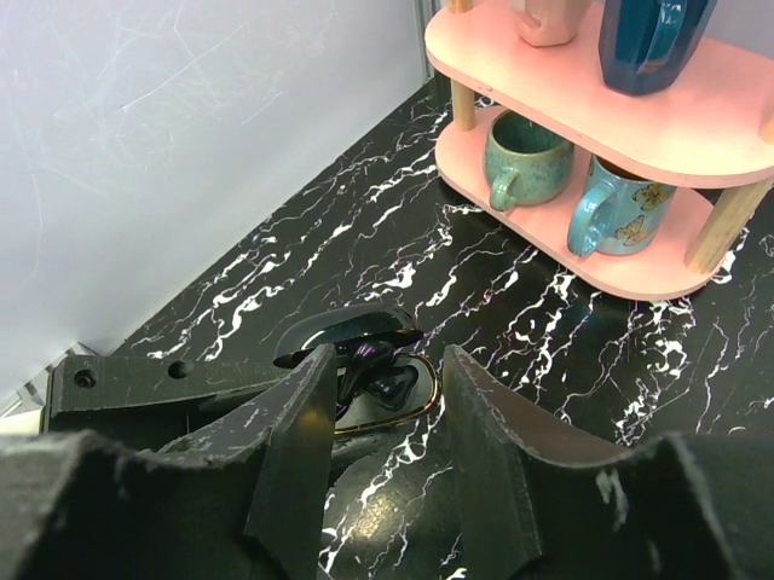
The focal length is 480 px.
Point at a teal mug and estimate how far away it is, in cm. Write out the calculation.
Pixel: (527, 160)
Edge pixels: (485, 159), (572, 166)
Size in the image = sqrt((572 - 485)^2 + (166 - 159)^2) = 87 px
Real size ≈ 9.9 cm
Depth = focal length * real size / size in the image = 480 * 9.9 / 87 = 54.6 cm
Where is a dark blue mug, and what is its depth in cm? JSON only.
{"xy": [648, 36], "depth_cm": 35.7}
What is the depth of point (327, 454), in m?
0.133
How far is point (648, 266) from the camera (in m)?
0.509
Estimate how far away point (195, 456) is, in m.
0.067
